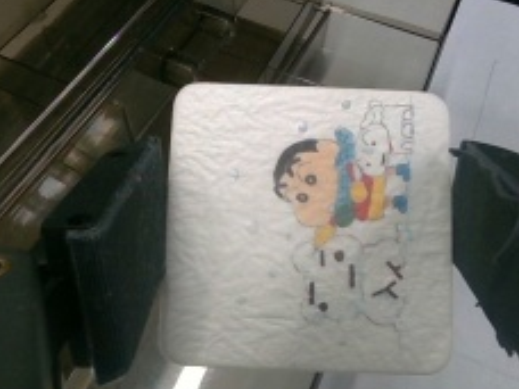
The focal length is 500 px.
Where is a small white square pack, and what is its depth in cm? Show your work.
Pixel: (310, 274)
Endpoints: (169, 222), (449, 234)
Apparent span = sqrt((449 - 169)^2 + (234 - 222)^2) = 280 px
Real span ≈ 5.3 cm
Distance = focal length * real span / apparent span = 500 * 5.3 / 280 = 9.5 cm
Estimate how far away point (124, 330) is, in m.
0.079
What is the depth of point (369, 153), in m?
0.095
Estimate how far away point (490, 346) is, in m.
0.213
